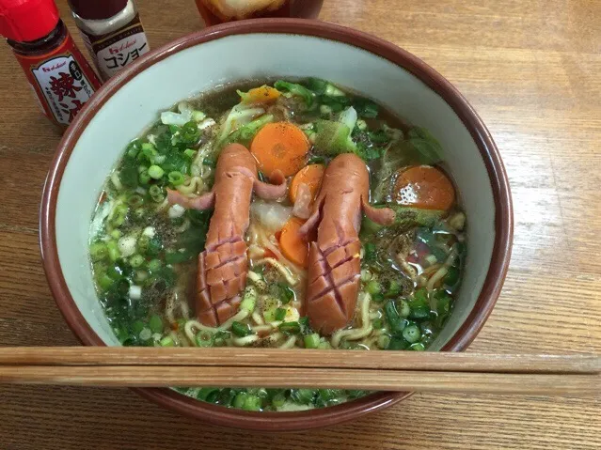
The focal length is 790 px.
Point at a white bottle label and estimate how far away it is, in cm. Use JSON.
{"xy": [117, 48], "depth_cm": 40.1}
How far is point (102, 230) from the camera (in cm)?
38.2
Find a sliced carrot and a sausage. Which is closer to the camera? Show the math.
Sliced carrot: pixel (280, 148), depth ≈ 40.0 cm
Sausage: pixel (228, 232), depth ≈ 36.0 cm
Compare the depths: 36.0 < 40.0
Closer to the camera: sausage
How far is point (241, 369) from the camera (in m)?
0.30
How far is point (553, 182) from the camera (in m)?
0.41
